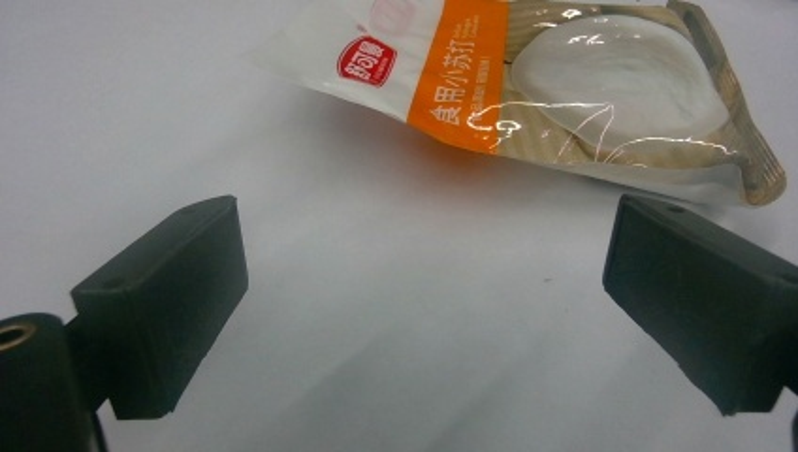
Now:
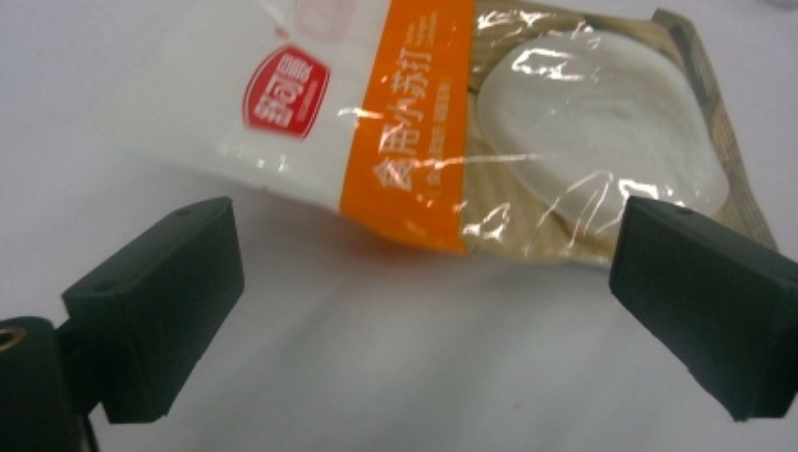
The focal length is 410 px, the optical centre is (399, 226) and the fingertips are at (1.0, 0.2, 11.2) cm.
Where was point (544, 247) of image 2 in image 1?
[567, 160]
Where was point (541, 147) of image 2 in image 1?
[562, 92]
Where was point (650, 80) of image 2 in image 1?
[657, 44]
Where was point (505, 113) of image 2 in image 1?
[533, 74]
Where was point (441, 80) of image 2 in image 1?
[482, 58]
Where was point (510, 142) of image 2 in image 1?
[537, 90]
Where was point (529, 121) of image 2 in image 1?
[553, 77]
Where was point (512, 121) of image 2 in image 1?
[539, 78]
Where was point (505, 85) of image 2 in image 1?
[534, 56]
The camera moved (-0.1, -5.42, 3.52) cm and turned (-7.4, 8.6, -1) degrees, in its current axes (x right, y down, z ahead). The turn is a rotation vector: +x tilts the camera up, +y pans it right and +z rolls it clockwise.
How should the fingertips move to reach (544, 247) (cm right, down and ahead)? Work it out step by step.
Same point in image 1: (567, 160)
Lens distortion: small
With the camera's turn undone = (567, 160) rotated by (7.4, -8.6, 1) degrees = (504, 111)
Parallax in y = 111 - 247 = -136 px
Pixels from centre = 111 - 226 = -115 px
Depth = (focal length * move down - pixels from centre * move ahead) / parallax = (410 * (-5.42) - (-115) * 3.52) / (-136) = (-2222.2 - (-404.8)) / (-136) = -1817.4 / (-136) = 13.4 cm
Right of the camera = (x - centre x) * depth / focal length = (544 - 399) * 13.4 / 410 = 4.7 cm
Down from the camera = (y - centre y) * depth / focal length = (247 - 226) * 13.4 / 410 = 0.7 cm
From the fingertips = (right, down, depth) - fingertips = (4.7, 0.7, 13.4) - (1.0, 0.2, 11.2) = (3.7, 0.5, 2.2) cm
If I closed now, would that point be between the fingertips? no
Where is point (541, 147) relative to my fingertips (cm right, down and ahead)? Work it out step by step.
Same point in image 1: (562, 92)
Lens distortion: small
With the camera's turn undone = (562, 92) rotated by (7.4, -8.6, 1) degrees = (503, 41)
Parallax in y = 41 - 147 = -106 px
Pixels from centre = 41 - 226 = -185 px
Depth = (focal length * move down - pixels from centre * move ahead) / parallax = (410 * (-5.42) - (-185) * 3.52) / (-106) = (-2222.2 - (-651.2)) / (-106) = -1571 / (-106) = 14.8 cm
Right of the camera = (x - centre x) * depth / focal length = (541 - 399) * 14.8 / 410 = 5.1 cm
Down from the camera = (y - centre y) * depth / focal length = (147 - 226) * 14.8 / 410 = -2.9 cm
From the fingertips = (right, down, depth) - fingertips = (5.1, -2.9, 14.8) - (1.0, 0.2, 11.2) = (4.1, -3.1, 3.6) cm
If I closed now, would that point be between the fingertips? no
